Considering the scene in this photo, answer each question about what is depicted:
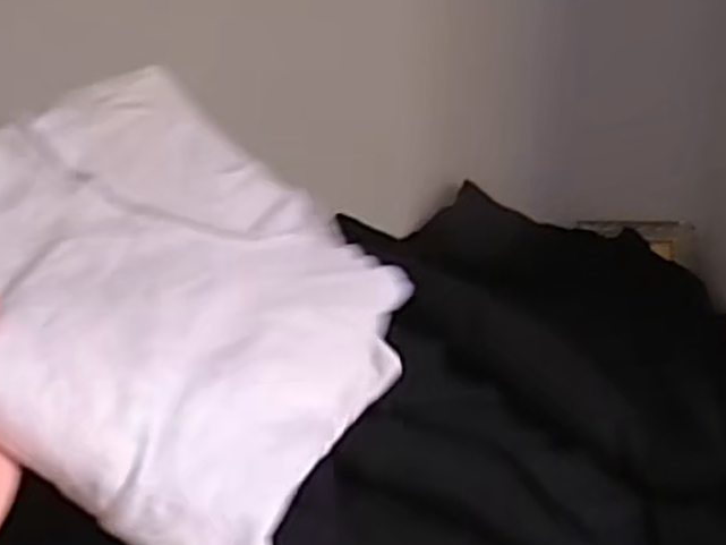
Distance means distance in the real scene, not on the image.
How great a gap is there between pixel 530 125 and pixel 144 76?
0.37 meters

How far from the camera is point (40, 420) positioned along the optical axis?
370 mm

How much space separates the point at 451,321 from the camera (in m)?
0.60

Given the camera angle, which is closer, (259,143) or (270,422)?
(270,422)

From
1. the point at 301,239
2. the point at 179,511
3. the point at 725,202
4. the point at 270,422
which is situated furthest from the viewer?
the point at 725,202

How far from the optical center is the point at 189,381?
0.41m

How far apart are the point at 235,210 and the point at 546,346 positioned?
228 mm

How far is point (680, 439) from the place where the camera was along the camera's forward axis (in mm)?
588

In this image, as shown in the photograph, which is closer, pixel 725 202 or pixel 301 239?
pixel 301 239

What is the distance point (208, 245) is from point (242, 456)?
0.14 m

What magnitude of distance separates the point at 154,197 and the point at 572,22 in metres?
0.42

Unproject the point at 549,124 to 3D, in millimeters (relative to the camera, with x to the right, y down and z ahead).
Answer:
(168, -133, 777)

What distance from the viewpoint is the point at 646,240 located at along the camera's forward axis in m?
0.76

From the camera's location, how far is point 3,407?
14.43 inches

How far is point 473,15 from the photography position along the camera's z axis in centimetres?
74.0

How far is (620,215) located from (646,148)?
0.212 feet

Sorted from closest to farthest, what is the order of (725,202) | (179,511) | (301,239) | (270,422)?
(179,511), (270,422), (301,239), (725,202)

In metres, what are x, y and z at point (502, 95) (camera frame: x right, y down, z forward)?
(0.126, -0.159, 0.783)

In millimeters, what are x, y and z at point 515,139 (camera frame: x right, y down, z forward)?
(139, -120, 790)

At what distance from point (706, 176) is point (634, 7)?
0.506 feet

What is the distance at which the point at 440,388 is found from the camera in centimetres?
56.3

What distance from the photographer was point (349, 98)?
75.9 centimetres

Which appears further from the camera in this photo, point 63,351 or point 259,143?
point 259,143
